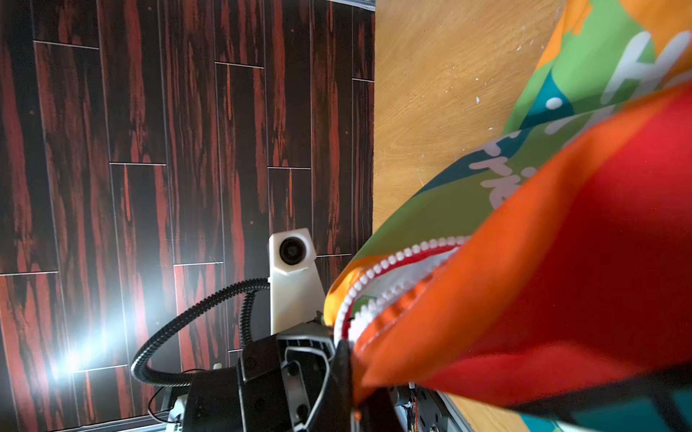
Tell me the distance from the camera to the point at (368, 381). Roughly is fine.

7 cm

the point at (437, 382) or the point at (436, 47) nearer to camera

The point at (437, 382)

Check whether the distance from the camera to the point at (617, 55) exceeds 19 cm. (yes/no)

No

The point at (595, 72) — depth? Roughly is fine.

12 cm

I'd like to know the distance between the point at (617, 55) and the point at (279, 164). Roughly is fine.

61 cm

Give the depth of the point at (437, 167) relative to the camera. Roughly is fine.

34 cm

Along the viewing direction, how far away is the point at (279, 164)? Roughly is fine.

63 cm

